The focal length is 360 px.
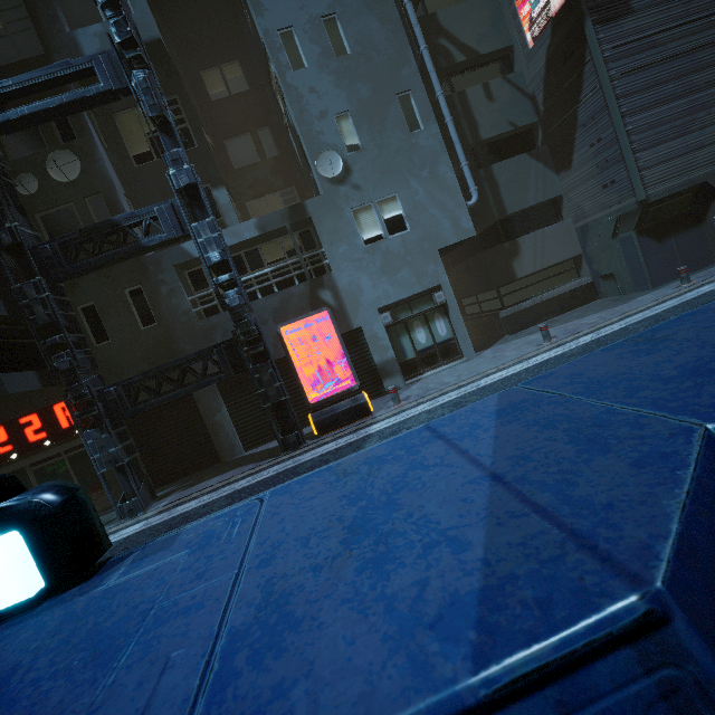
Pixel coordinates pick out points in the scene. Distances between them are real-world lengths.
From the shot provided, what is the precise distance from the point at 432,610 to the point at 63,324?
1144 centimetres

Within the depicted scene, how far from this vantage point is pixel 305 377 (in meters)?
12.1

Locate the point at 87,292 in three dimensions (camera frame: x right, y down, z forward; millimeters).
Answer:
(-8372, -2028, 11094)

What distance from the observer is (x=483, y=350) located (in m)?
13.5

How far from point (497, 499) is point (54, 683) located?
1.22 metres

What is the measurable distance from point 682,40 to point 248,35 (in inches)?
601

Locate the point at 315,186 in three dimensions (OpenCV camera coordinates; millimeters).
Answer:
(-1494, -6116, 12750)

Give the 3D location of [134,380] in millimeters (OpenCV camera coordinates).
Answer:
(-5986, 615, 9602)

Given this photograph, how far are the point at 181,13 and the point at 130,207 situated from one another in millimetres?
8222

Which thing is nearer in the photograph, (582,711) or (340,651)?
(582,711)

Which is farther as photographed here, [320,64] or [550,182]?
[550,182]

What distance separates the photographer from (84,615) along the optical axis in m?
1.18

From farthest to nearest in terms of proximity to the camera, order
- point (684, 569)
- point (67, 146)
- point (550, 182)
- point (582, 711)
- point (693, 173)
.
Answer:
point (550, 182), point (693, 173), point (67, 146), point (684, 569), point (582, 711)

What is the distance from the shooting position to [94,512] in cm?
158

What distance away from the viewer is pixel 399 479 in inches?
49.8

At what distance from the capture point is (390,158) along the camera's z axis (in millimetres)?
11992

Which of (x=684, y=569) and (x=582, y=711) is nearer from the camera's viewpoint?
(x=582, y=711)

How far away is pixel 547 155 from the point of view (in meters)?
14.2

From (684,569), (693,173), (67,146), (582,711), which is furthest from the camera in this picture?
(693,173)

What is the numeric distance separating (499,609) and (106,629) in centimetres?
112

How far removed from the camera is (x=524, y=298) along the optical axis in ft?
48.7

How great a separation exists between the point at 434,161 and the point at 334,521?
13.4 m

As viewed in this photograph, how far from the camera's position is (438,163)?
12188mm
